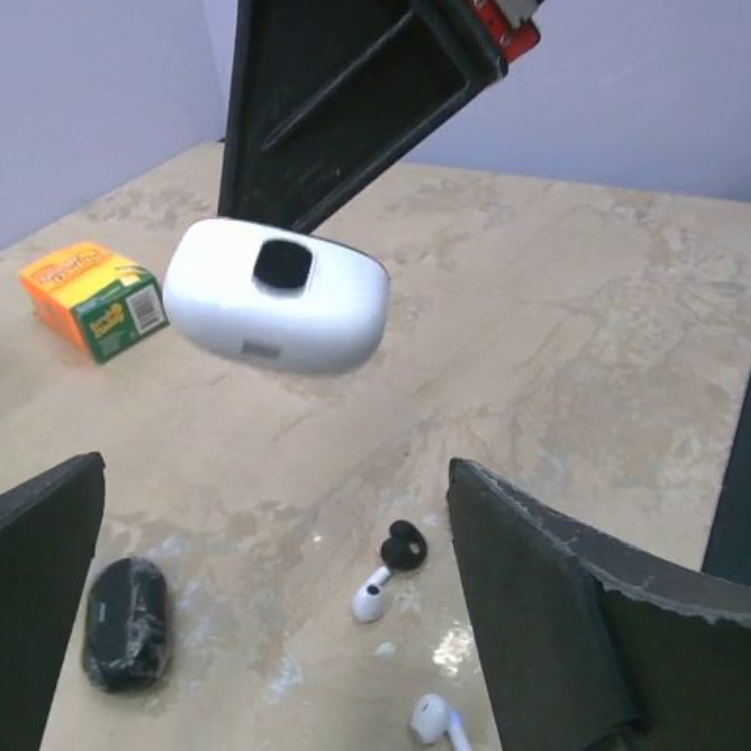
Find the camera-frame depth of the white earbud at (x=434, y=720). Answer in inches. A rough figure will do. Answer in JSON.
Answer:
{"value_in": 9}
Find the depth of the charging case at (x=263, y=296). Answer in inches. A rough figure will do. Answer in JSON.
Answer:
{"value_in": 5}
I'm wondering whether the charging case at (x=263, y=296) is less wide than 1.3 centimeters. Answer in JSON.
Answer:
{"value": false}
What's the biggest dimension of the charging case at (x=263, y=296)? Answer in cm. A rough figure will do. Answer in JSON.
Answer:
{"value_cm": 5}
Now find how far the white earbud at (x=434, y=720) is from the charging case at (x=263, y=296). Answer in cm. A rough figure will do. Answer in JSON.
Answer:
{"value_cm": 20}
